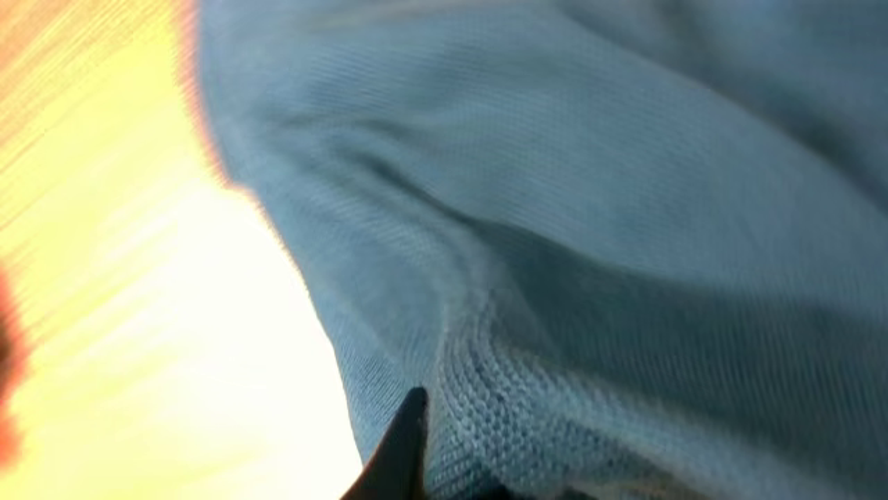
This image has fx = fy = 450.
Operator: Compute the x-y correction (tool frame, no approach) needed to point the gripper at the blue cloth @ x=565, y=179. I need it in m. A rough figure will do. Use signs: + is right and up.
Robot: +0.04, +0.03
